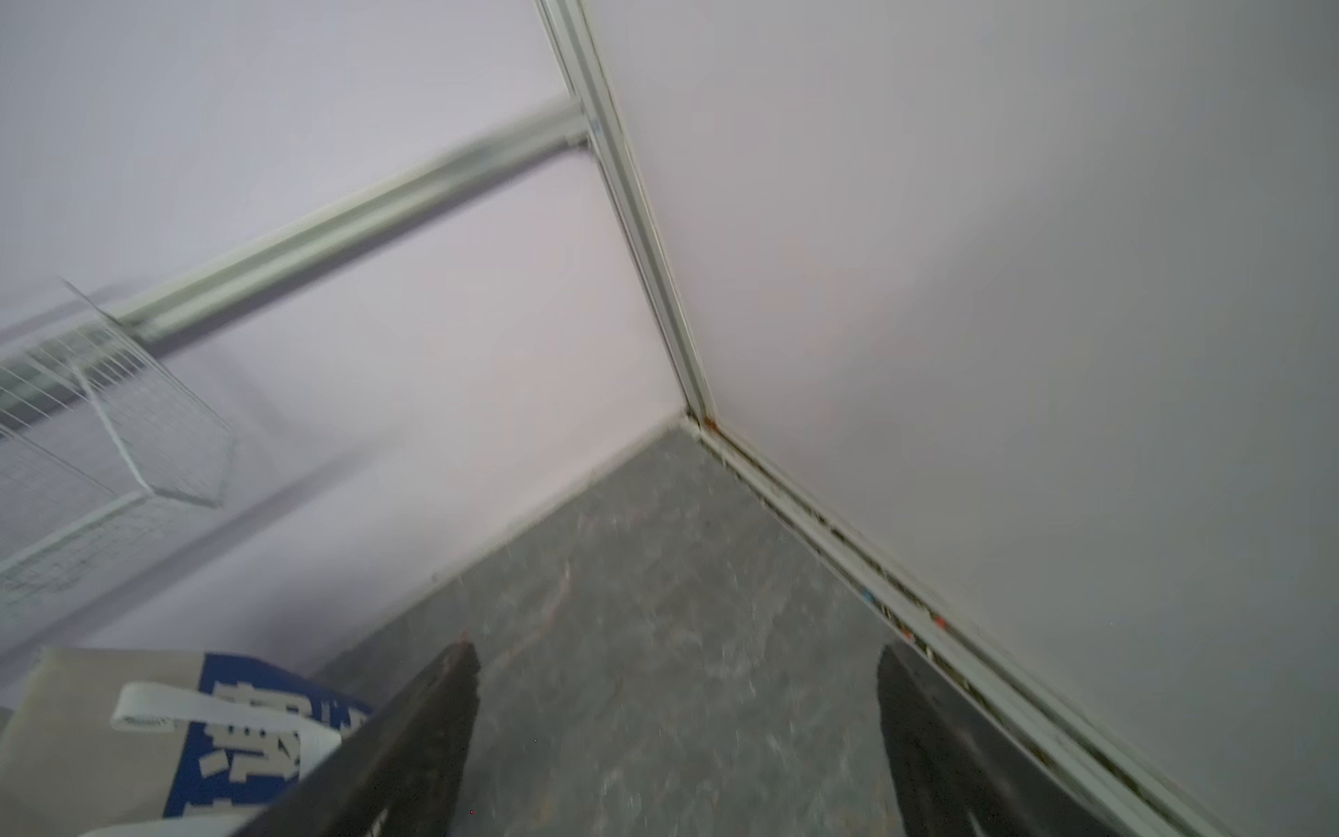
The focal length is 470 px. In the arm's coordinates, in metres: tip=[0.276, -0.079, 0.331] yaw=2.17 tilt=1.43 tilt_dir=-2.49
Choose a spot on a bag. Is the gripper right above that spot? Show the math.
Bag: pixel (118, 745)
Going straight down, the gripper lands: below the picture
Gap right in the picture ≈ -0.369 m
Gap up in the picture ≈ 0.064 m
Picture right, in the arm's axes = (cos(yaw), sin(yaw)) = (cos(2.17), sin(2.17)) = (-0.564, 0.826)
Picture up, in the arm's axes = (-sin(yaw), cos(yaw)) = (-0.826, -0.564)
Move = gap right · picture right + gap up · picture up = -0.369 · (-0.564, 0.826) + 0.064 · (-0.826, -0.564) = (0.155, -0.341) m
New position = tip + move = (0.276, -0.079) + (0.155, -0.341) = (0.431, -0.420) m
Distance to move = √(0.155² + (-0.341)²) = 0.375 m
Lined up (within 0.02 m)? 0.375 ≥ 0.02, so no
